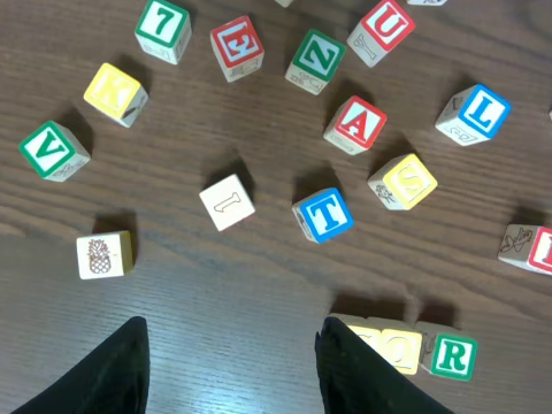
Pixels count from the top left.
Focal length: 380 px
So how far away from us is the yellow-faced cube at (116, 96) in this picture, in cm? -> 25.9
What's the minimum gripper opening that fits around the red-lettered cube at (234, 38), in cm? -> 3.1
